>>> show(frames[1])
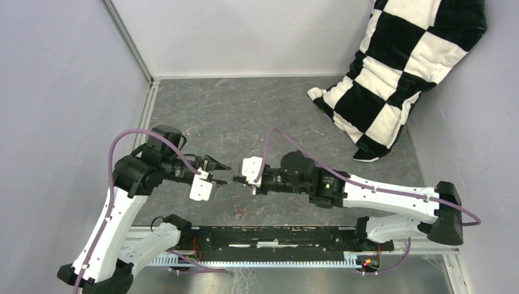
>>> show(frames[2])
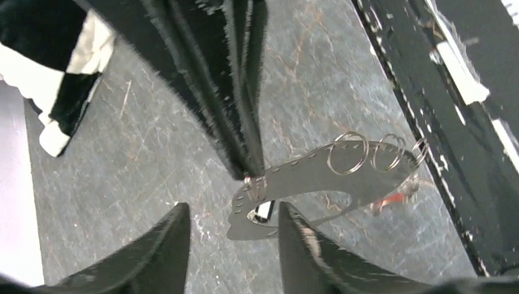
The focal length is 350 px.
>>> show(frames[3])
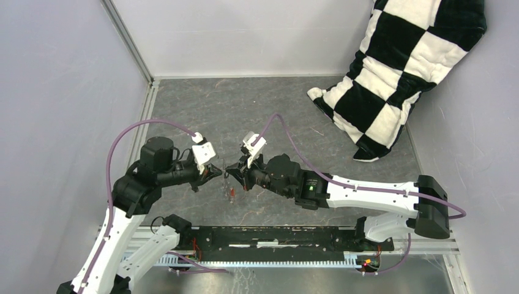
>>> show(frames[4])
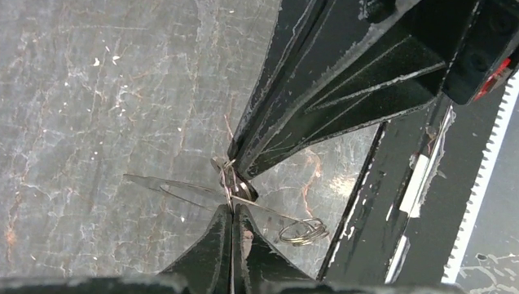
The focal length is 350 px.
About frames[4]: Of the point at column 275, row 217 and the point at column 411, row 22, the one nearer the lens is the point at column 411, row 22.
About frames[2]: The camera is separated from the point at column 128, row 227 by 56 centimeters.
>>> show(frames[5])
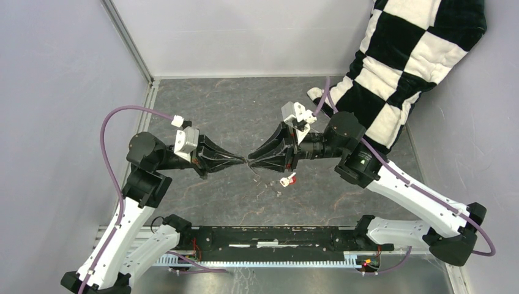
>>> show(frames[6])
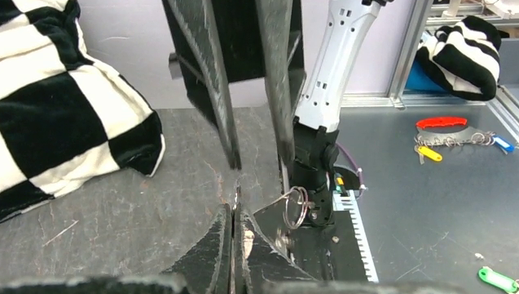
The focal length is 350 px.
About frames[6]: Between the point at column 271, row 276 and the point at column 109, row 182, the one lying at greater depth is the point at column 109, row 182.
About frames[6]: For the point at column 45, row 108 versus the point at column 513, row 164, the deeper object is the point at column 513, row 164.
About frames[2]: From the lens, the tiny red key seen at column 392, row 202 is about 38 centimeters away.
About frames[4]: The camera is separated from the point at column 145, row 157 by 41 centimeters.
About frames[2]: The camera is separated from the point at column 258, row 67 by 16 centimeters.
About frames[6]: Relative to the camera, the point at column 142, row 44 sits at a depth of 80 centimeters.
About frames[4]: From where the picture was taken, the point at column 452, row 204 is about 40 centimeters away.
